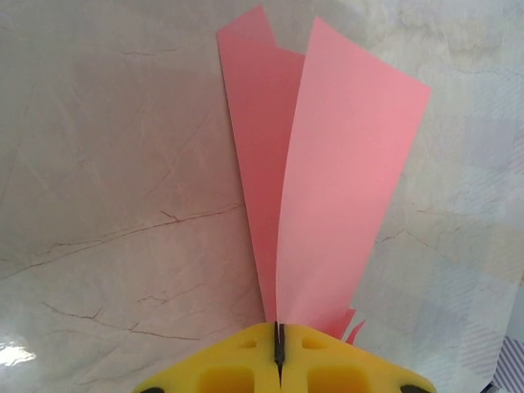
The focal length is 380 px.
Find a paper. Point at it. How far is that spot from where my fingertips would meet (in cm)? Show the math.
Where the fingertips would meet: at (280, 346), depth ~ 9.3 cm
Paper: at (319, 185), depth ~ 17.4 cm
Forward = object depth - fingertip depth = 17.4 - 9.3 = 8.1 cm
Right of the fingertips ~ 1.9 cm
Down from the fingertips ~ -4.4 cm
Straight-line distance = sqrt(forward**2 + right**2 + down**2) = sqrt(8.1**2 + 1.9**2 + (-4.4)**2) = 9.4 cm
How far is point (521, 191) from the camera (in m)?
0.436
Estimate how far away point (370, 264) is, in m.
0.227
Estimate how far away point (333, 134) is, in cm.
17.3
